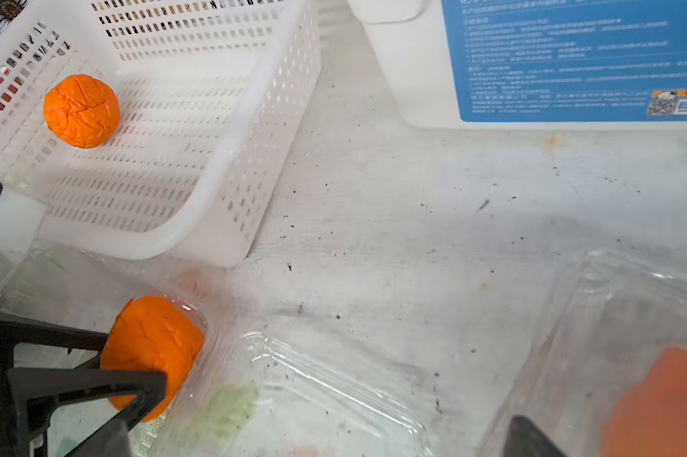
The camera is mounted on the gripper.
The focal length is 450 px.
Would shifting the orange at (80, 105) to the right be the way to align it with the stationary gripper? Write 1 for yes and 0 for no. 1
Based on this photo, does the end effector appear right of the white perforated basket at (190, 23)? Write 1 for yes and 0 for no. 1
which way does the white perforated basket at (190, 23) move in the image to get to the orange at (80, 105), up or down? down
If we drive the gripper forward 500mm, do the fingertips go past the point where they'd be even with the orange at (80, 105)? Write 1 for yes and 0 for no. 1
